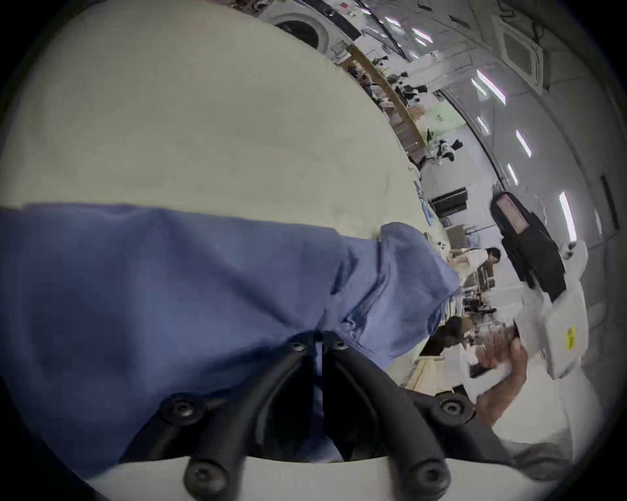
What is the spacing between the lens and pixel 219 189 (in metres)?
0.096

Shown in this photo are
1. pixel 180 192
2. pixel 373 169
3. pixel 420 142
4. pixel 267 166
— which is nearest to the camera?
pixel 180 192

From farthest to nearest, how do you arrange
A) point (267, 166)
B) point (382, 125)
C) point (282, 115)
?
1. point (382, 125)
2. point (282, 115)
3. point (267, 166)

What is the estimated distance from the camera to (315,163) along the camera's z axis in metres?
0.172

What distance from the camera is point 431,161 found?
312.8 centimetres

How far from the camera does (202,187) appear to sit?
0.089m

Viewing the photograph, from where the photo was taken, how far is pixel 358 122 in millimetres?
338

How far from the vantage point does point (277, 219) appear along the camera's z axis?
12.3cm

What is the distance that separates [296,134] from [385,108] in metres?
4.869

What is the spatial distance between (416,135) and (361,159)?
2.017 m

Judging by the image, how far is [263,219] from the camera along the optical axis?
0.115 m

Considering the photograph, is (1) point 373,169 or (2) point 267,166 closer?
(2) point 267,166

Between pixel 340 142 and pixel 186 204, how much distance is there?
0.226 meters

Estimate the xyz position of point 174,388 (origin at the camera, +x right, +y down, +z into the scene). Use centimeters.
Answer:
(-6.8, 6.7, 5.7)

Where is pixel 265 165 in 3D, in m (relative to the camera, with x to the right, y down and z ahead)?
(-0.036, -0.063, 0.126)

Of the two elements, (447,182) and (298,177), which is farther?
(447,182)

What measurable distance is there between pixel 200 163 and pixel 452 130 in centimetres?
539.4

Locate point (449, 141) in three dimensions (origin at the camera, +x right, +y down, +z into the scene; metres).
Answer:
(3.240, -2.637, 3.160)

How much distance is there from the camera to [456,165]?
3.427 meters

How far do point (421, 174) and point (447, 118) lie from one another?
1782mm

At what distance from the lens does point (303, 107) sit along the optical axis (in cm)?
19.4

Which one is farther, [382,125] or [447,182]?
[447,182]

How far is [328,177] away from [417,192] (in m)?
0.636
